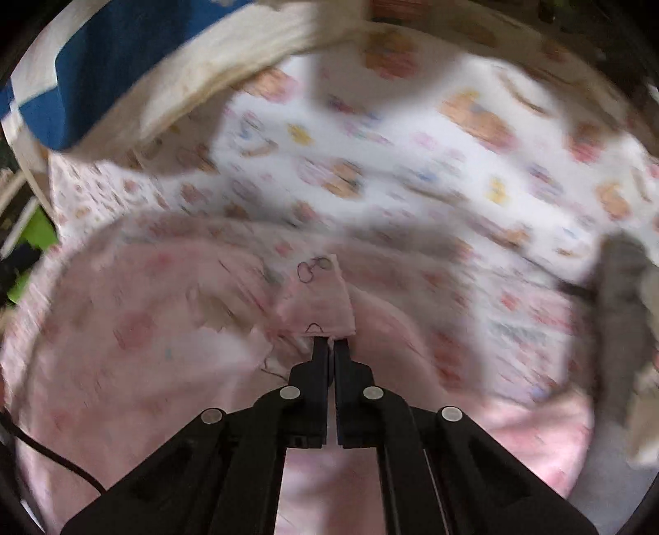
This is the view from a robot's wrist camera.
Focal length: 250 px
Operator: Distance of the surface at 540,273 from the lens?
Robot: Roughly 0.158 m from the viewpoint.
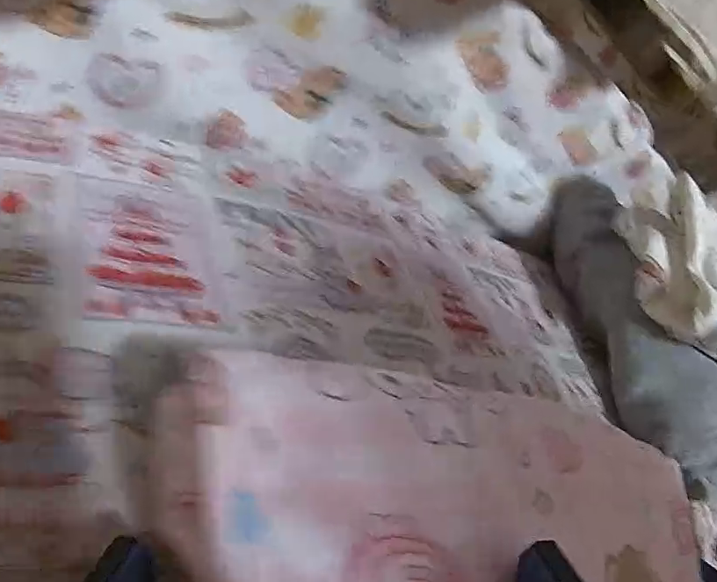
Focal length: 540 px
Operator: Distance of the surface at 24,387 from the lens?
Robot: Roughly 0.117 m from the viewpoint.
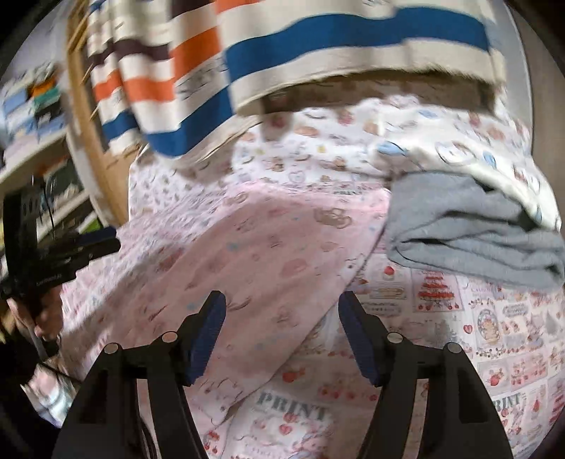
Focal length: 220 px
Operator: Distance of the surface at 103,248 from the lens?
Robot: Roughly 0.168 m from the viewpoint.
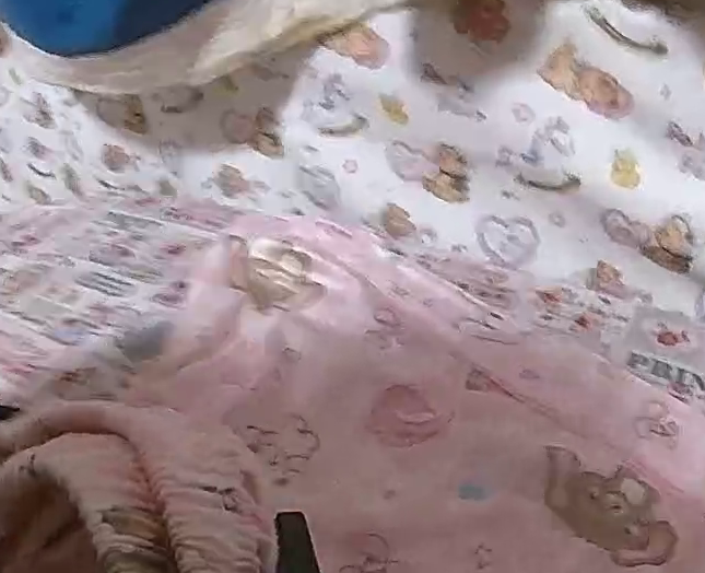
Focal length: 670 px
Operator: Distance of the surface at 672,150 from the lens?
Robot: Roughly 0.295 m from the viewpoint.
